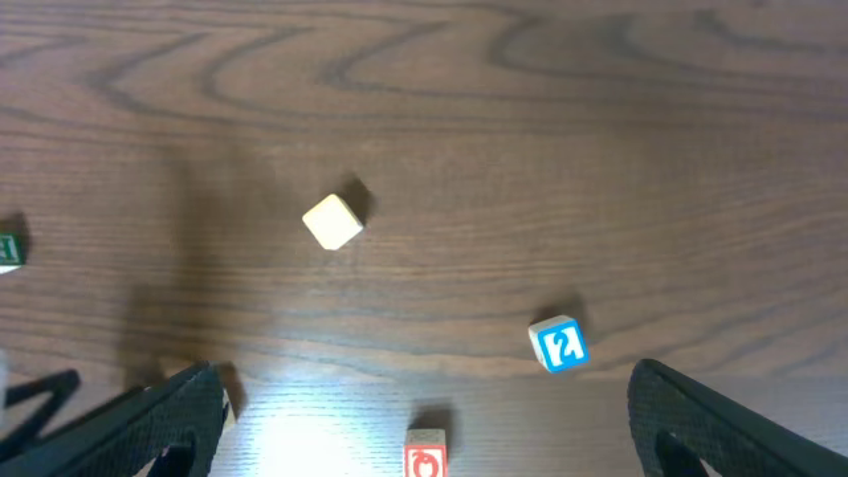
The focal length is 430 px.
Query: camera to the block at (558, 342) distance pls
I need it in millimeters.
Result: Its depth is about 299mm.
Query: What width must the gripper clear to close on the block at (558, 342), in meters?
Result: About 0.034m.
